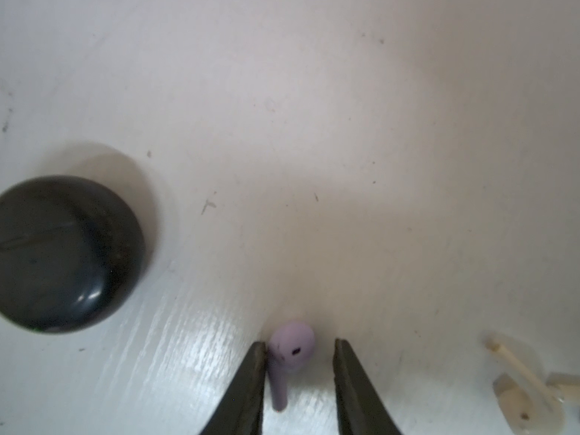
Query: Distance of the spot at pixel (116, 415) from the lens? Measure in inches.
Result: 4.0 in or so.
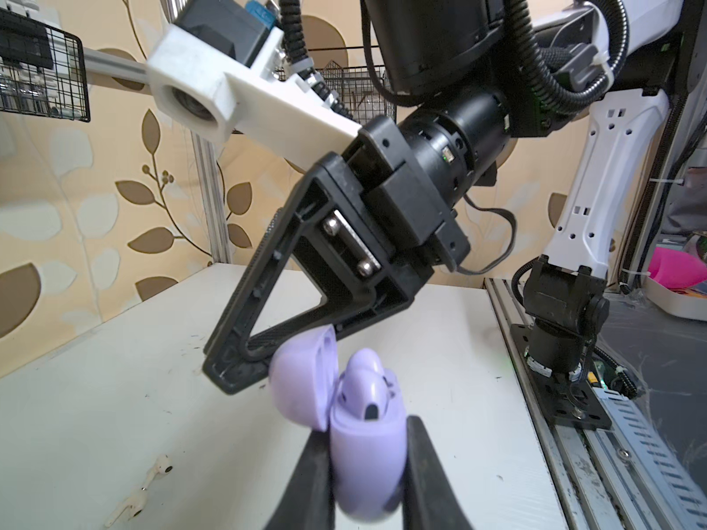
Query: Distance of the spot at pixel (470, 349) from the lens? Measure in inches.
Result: 18.3 in or so.
